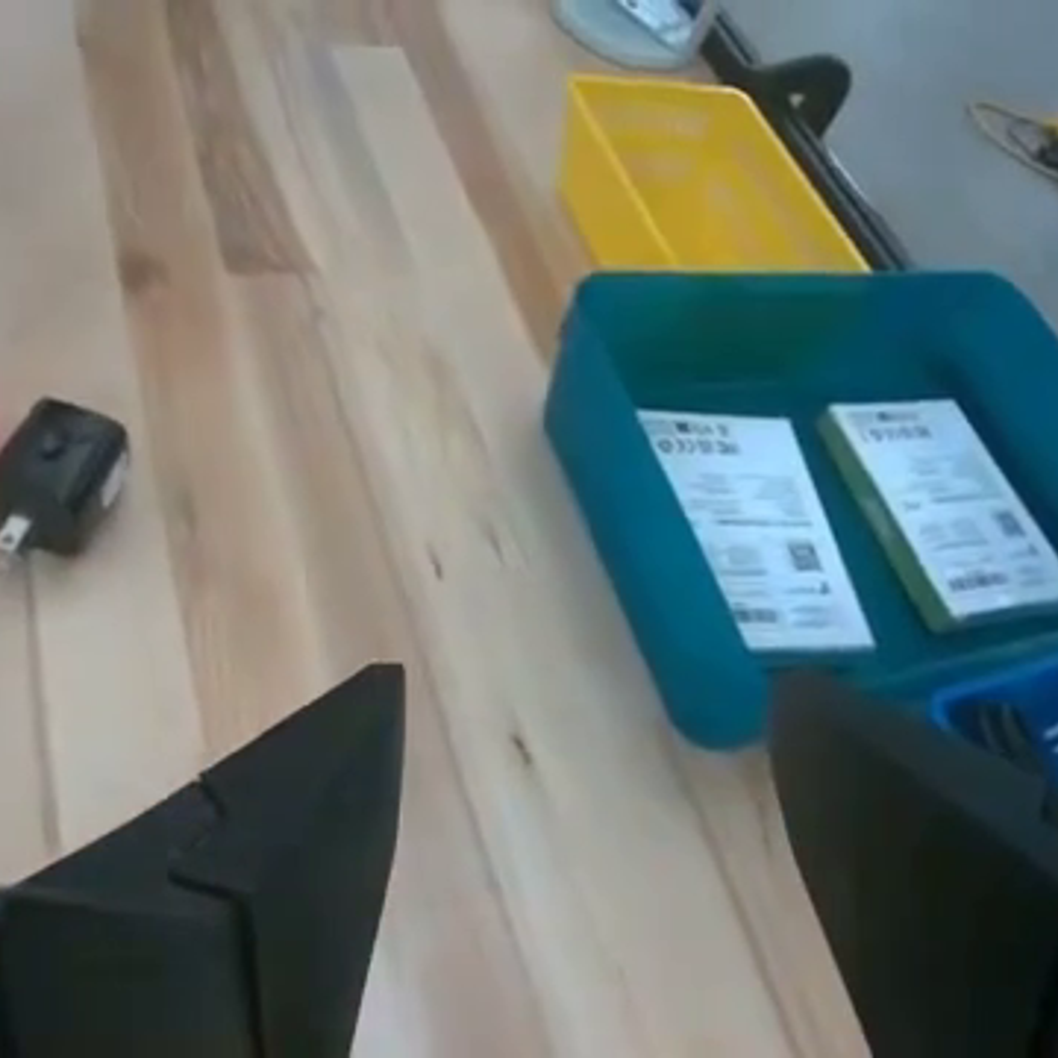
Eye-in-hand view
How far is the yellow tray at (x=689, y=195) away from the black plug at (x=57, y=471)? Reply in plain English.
Going straight from the yellow tray at (x=689, y=195) to the black plug at (x=57, y=471) covers 38.6 cm.
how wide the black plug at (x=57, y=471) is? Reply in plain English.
The physical width of the black plug at (x=57, y=471) comes out to 3.6 cm.
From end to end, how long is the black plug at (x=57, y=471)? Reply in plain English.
Along its longest axis, the black plug at (x=57, y=471) measures 5.4 cm.
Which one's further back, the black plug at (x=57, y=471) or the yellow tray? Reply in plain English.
Comparing the yellow tray and the black plug at (x=57, y=471), the more distant object is the yellow tray.
